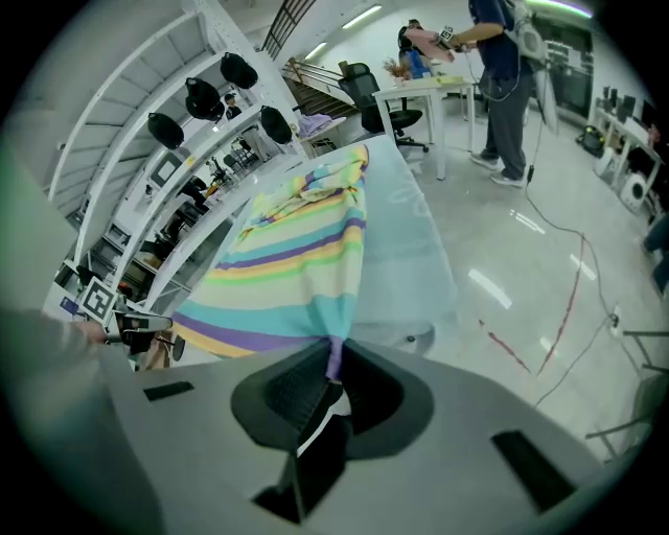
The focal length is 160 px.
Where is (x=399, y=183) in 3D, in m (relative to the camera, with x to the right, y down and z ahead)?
(0.123, -0.158, 0.280)

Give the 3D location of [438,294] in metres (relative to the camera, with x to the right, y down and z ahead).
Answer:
(0.115, 0.035, 0.160)

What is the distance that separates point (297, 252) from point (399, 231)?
0.167 metres

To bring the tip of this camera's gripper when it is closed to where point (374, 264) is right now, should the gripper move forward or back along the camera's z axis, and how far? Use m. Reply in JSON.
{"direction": "forward", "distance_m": 0.105}

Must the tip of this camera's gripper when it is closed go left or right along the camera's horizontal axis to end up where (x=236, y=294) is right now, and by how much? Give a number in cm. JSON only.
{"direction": "left", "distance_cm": 17.5}

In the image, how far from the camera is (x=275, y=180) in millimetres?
626

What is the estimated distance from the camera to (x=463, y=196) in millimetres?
949

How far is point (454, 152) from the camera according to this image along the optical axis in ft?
4.121

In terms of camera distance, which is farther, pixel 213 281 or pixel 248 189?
pixel 248 189

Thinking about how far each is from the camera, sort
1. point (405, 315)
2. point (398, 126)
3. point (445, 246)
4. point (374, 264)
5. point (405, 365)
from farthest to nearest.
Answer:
1. point (398, 126)
2. point (445, 246)
3. point (374, 264)
4. point (405, 315)
5. point (405, 365)

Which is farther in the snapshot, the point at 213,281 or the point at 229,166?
the point at 229,166

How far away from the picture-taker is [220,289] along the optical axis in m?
0.280

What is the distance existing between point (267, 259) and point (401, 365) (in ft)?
0.917

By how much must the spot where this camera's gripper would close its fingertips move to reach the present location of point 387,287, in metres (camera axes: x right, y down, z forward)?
(0.069, -0.023, 0.083)

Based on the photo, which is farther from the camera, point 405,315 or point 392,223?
point 392,223

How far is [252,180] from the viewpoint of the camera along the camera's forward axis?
3.469 feet

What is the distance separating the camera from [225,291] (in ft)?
0.894

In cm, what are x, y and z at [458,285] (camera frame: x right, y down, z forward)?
(62.5, 11.5, 69.7)

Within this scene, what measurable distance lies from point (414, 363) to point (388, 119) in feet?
5.534

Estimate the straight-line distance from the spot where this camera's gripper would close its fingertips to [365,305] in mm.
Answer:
95

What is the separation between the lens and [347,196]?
0.295 meters

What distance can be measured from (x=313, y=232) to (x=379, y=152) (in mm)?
334

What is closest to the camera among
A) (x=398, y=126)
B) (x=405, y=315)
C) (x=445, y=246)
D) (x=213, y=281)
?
(x=405, y=315)

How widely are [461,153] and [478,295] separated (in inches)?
62.30

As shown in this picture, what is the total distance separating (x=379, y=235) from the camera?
0.233 metres

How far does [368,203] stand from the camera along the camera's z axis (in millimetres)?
286

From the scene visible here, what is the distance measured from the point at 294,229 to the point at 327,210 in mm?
79
